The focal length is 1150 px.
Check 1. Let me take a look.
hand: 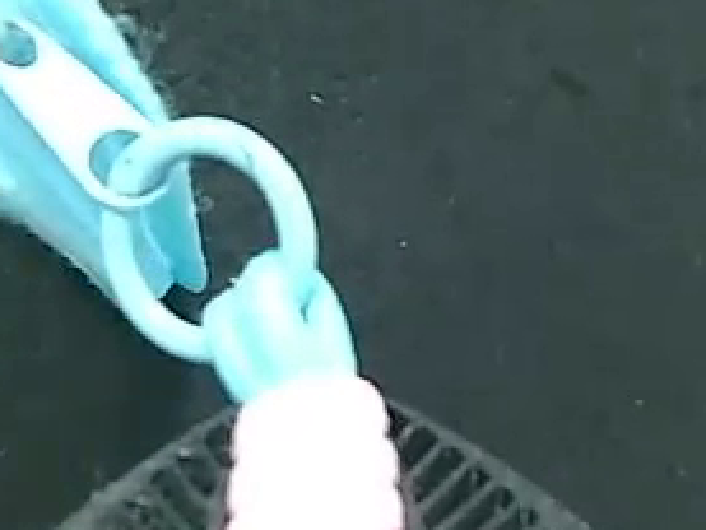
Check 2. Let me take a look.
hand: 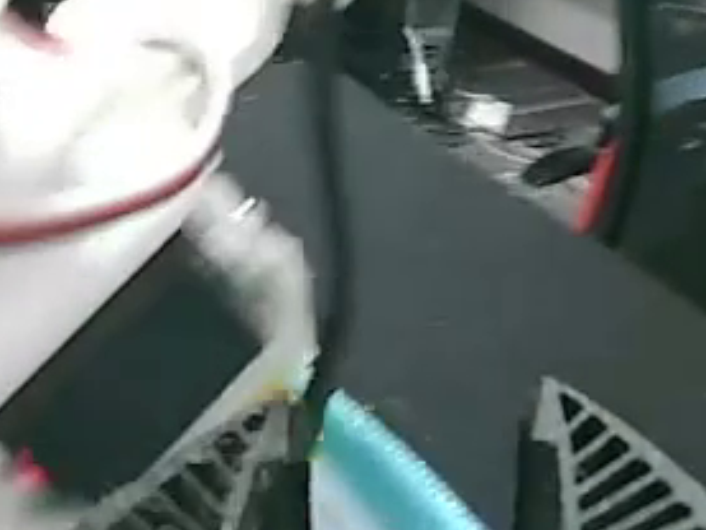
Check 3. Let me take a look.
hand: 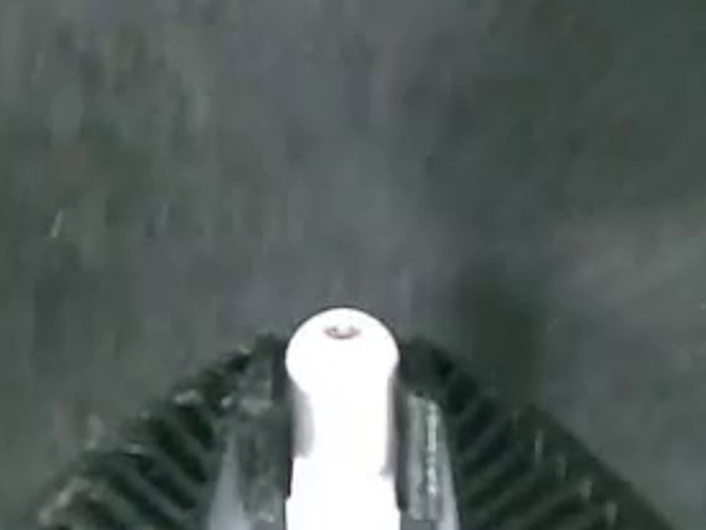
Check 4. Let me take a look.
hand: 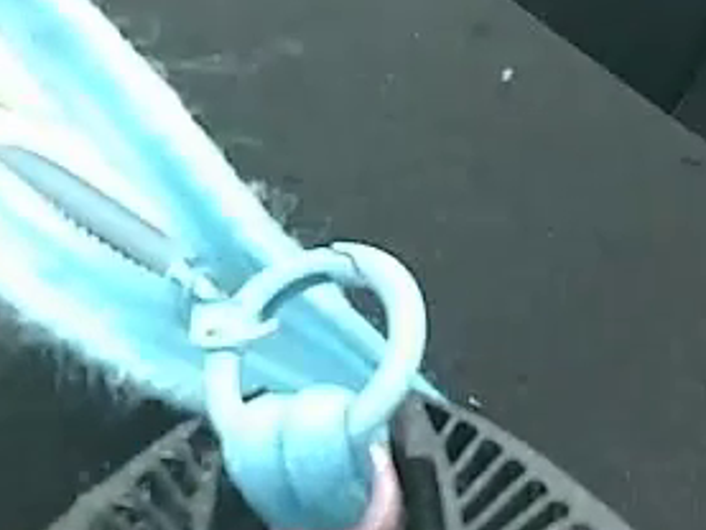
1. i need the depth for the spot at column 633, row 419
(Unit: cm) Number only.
34.5
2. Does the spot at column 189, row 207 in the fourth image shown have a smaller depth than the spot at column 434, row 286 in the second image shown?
Yep.
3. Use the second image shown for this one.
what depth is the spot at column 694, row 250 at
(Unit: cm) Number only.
76.6
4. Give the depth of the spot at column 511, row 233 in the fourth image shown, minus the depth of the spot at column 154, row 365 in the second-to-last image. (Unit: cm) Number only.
22.7
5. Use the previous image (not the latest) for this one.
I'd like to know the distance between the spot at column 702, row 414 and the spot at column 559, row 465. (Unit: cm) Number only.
5.5
